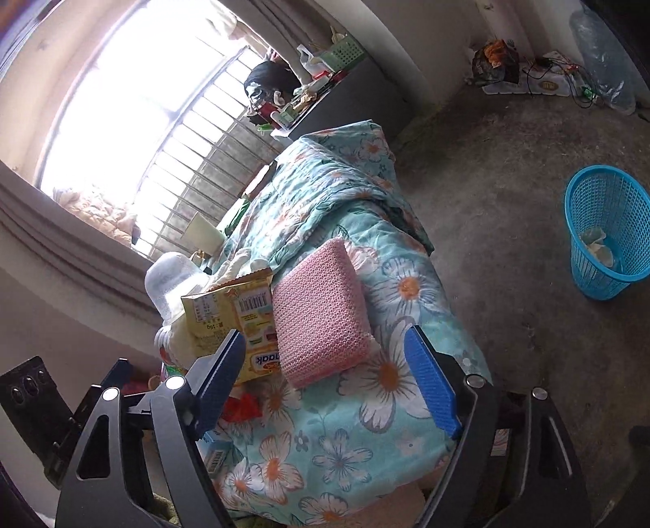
Measure the pink sponge @ (321, 313) to the bed @ (390, 410), straight line. Use cm.
=> 8.1 cm
Which is closer: the bed @ (390, 410), the point at (215, 414)?
=> the point at (215, 414)
The pink sponge @ (321, 313) and the point at (193, 146): how much farther off is the second one, in cm?
=> 171.3 cm
camera to the point at (182, 350) distance pls
Use cm.
=> 21.1 cm
Quick one: the point at (151, 86) nearer the lens than the point at (263, 192)?
=> no
